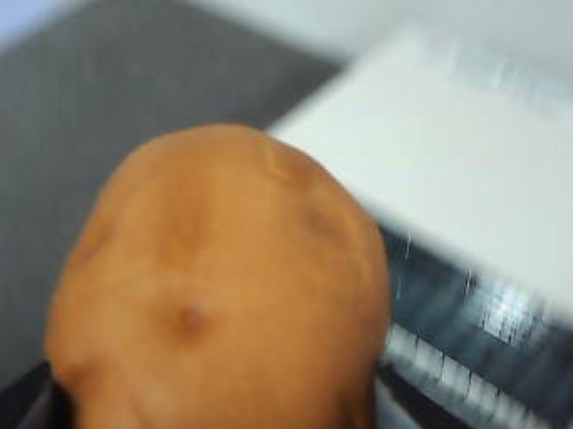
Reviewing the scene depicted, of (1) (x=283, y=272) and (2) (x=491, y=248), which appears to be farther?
(2) (x=491, y=248)

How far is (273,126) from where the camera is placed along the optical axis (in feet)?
2.928

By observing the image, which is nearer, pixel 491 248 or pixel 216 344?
pixel 216 344

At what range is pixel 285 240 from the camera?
0.386 ft

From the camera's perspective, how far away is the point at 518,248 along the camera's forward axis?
51.0 cm

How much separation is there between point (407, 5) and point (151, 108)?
32.0 centimetres

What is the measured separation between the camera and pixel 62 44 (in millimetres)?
985

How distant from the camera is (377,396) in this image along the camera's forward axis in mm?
122

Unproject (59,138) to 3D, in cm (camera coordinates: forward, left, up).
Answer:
(85.9, 26.3, 8.9)

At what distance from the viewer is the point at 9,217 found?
772mm

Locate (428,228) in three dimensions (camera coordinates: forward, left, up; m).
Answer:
(0.519, -0.095, -0.010)

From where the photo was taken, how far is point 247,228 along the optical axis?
0.117 metres

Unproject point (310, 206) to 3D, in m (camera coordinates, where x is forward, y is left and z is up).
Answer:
(0.128, -0.004, 0.001)

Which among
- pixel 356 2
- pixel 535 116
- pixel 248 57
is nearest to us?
pixel 535 116

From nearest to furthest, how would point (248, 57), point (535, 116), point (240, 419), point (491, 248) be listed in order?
1. point (240, 419)
2. point (491, 248)
3. point (535, 116)
4. point (248, 57)

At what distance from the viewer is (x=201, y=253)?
0.113m

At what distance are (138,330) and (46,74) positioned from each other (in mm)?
900

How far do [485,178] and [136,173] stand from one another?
0.453 m

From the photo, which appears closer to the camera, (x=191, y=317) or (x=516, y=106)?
(x=191, y=317)

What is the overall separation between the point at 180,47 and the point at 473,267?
1.997 ft

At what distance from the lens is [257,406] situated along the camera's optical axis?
0.343 ft

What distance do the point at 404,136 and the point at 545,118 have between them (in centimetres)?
11.2

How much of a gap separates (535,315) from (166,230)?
42.8 centimetres
